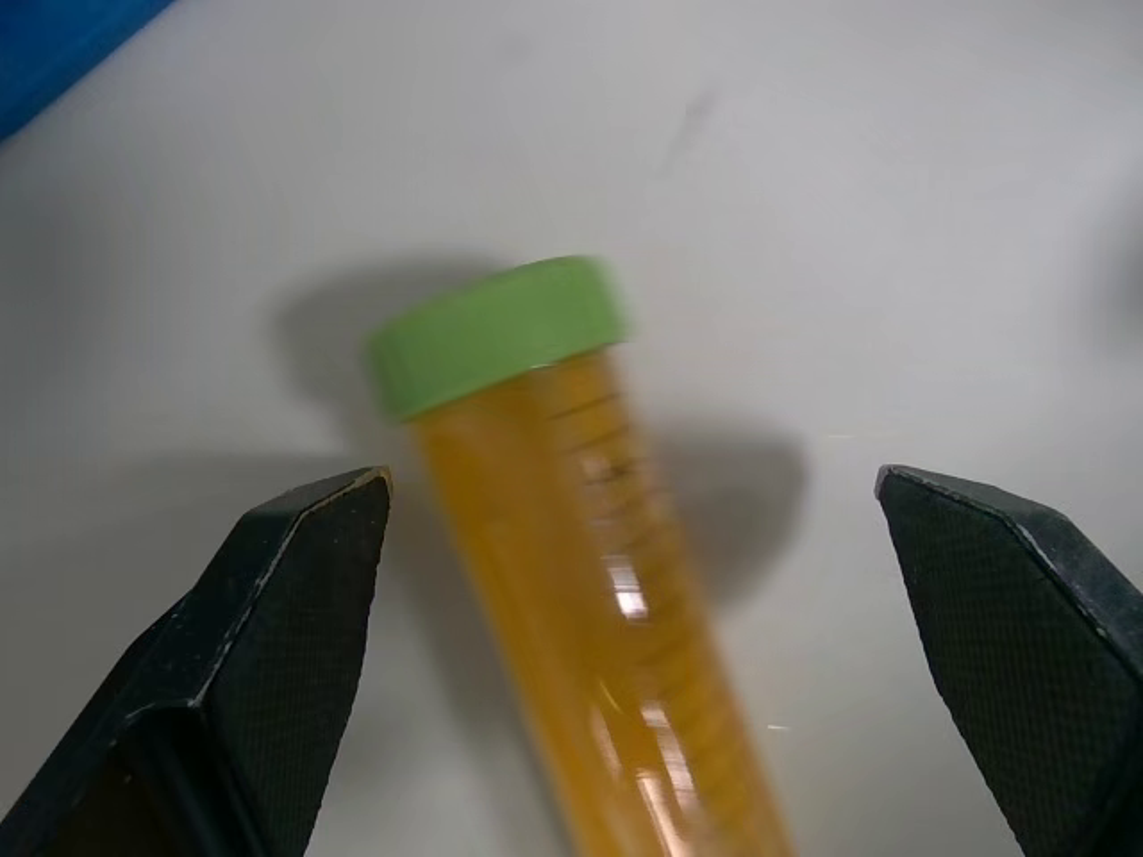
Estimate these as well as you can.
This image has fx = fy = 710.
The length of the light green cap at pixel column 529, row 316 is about 3.3 cm.
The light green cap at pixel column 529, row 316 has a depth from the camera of 8.9 cm.
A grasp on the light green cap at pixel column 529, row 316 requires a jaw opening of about 1.3 cm.
